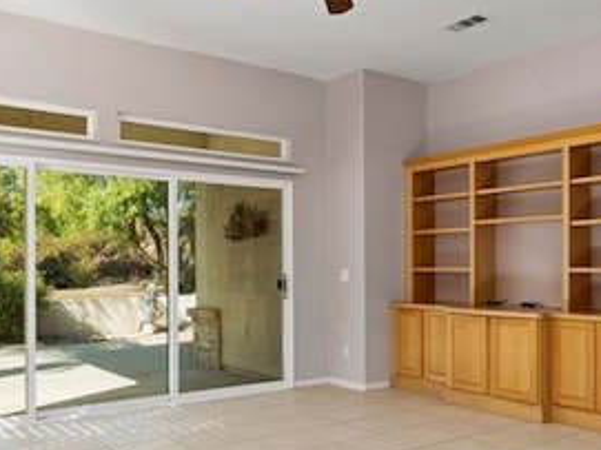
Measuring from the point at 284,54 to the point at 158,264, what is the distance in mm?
2251

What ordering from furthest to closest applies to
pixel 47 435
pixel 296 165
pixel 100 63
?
pixel 296 165 > pixel 100 63 > pixel 47 435

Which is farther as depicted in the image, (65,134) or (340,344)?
(340,344)

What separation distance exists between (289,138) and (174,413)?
2.92 meters

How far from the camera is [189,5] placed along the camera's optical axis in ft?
16.9

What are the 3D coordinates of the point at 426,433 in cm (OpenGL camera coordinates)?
(94, -155, -483)

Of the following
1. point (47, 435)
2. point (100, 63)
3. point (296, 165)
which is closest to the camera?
point (47, 435)

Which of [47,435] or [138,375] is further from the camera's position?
[138,375]

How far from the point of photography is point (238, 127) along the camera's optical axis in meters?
6.47

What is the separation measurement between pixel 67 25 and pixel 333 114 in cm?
273

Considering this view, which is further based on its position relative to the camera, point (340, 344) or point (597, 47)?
point (340, 344)

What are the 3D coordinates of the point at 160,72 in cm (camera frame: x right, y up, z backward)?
(-123, 133, -602)

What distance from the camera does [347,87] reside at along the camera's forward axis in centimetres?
693

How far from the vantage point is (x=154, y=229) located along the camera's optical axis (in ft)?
19.4

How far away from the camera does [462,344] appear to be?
5889 mm

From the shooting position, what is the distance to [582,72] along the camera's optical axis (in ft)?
19.1

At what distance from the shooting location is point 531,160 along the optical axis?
6.07 m

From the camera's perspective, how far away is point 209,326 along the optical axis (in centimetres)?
620

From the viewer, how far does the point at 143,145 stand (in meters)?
5.82

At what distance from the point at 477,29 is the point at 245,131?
7.54ft

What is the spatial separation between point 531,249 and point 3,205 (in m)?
4.47

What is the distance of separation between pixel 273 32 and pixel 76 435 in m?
3.56

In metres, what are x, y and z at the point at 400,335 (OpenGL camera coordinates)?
(1.00, -1.13, -6.62)
